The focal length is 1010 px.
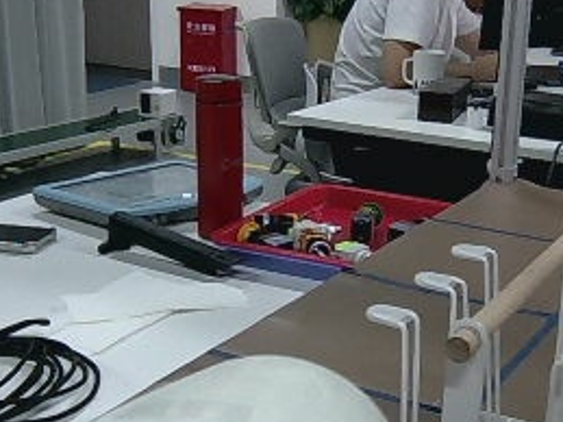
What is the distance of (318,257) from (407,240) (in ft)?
0.41

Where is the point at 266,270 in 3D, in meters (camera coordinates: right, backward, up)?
(-0.019, -1.274, -0.076)

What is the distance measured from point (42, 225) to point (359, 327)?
2.147 feet

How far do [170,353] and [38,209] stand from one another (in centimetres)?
54.7

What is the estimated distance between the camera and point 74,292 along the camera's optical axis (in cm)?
121.4

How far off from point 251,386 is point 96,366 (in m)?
0.85

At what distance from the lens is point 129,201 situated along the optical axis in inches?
58.13

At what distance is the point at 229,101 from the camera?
1.35 m

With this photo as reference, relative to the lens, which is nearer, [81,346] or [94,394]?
[94,394]

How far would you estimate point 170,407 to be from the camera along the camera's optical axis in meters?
0.17

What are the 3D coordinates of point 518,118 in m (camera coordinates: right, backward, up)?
(0.331, -1.396, 0.129)

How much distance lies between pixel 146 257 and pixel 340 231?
0.26m

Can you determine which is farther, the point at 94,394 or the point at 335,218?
the point at 335,218

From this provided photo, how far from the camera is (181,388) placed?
0.19m

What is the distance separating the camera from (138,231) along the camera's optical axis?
1.35 m

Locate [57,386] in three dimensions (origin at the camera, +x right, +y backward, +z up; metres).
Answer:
(-0.210, -0.964, -0.166)

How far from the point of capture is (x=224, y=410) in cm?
16.6

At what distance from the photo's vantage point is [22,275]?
4.168ft

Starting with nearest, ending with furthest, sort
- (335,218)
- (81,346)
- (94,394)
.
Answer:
1. (94,394)
2. (81,346)
3. (335,218)

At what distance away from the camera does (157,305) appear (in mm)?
1175

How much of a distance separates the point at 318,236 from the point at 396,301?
333mm

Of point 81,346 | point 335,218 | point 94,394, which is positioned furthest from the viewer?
point 335,218
